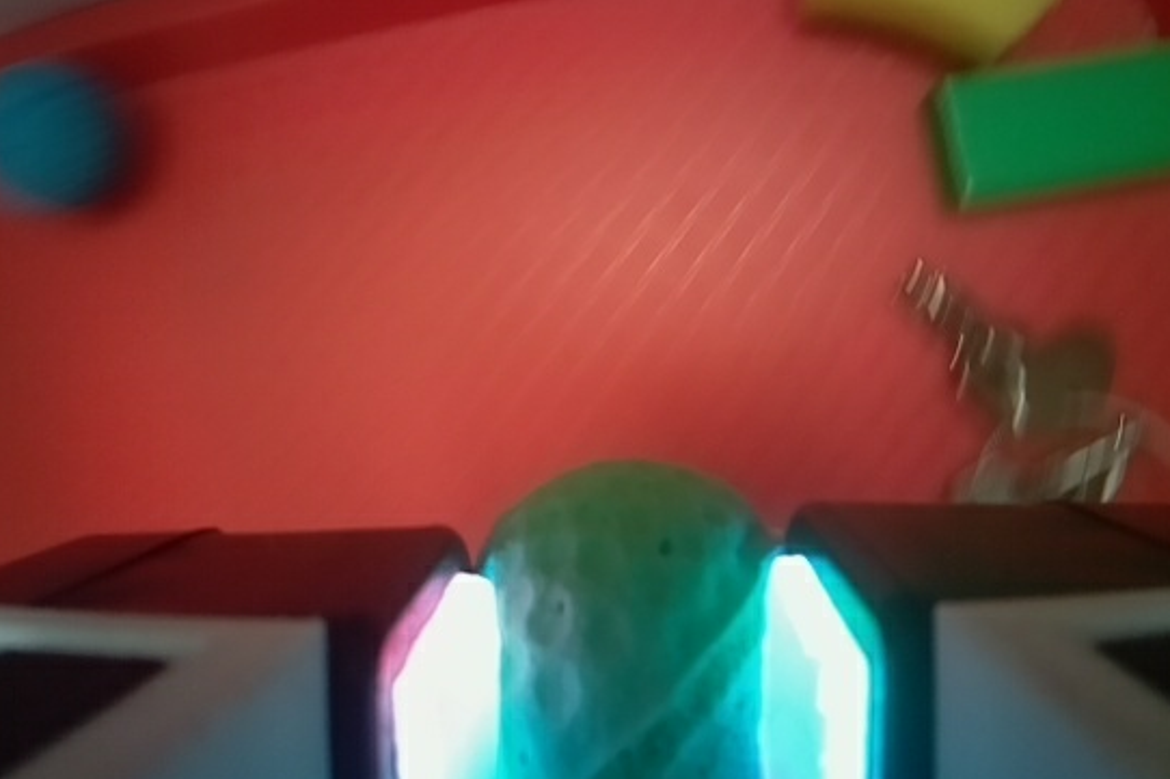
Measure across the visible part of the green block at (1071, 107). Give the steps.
True size ≈ 3.0 cm
Endpoints: (1064, 62), (1085, 188)
Size in pixels = sqrt((1085 - 1064)^2 + (188 - 62)^2) = 128 px
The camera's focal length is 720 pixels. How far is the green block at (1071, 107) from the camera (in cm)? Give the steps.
Depth = focal length * true size / size in pixels = 720 * 3.0 / 128 = 16.9 cm
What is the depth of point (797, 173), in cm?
17.9
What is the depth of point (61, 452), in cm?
19.8
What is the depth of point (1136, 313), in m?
0.17
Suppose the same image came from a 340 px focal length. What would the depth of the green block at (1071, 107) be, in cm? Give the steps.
Depth = focal length * true size / size in pixels = 340 * 3.0 / 128 = 8.0 cm
